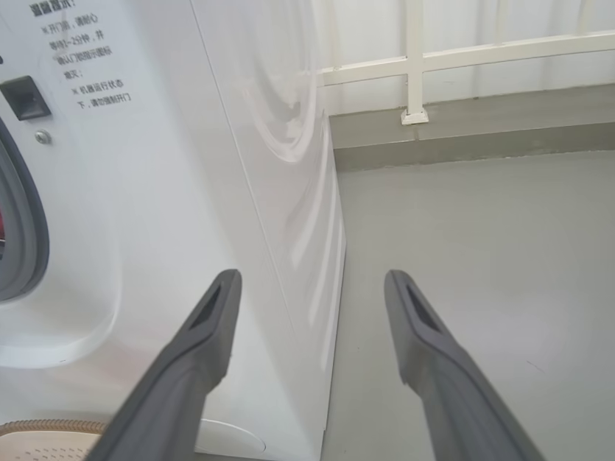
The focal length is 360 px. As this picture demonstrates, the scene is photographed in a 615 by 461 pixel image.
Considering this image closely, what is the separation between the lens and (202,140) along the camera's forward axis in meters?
0.200

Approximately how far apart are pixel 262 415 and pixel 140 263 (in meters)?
0.218

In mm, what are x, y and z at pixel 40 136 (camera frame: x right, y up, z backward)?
(-163, 58, -217)

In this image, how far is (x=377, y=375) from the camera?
0.554 metres

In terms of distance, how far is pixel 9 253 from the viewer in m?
0.289

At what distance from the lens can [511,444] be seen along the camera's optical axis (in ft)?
0.181

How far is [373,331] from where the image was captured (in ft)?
2.038

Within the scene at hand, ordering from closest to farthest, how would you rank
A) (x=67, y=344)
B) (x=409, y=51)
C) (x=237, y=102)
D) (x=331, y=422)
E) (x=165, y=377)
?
(x=165, y=377), (x=237, y=102), (x=67, y=344), (x=331, y=422), (x=409, y=51)

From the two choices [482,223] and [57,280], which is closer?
[57,280]

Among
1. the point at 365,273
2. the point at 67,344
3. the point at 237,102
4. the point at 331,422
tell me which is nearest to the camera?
the point at 237,102

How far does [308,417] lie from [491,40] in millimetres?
1099

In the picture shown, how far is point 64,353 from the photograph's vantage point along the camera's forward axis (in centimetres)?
35.6

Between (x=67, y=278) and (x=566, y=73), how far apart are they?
1374 mm

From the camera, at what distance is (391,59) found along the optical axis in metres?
1.060

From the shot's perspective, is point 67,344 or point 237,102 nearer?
point 237,102

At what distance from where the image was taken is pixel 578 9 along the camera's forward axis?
3.077ft

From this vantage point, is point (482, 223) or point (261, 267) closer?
point (261, 267)

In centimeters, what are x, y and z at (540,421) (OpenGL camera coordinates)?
(30.5, -25.0, -45.3)

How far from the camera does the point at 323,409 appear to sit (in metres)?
0.472

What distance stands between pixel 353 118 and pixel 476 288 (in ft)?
2.506

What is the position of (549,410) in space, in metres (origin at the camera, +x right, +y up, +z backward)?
(0.324, -0.241, -0.464)

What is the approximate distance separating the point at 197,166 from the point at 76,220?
0.125m

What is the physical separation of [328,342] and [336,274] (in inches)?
5.82
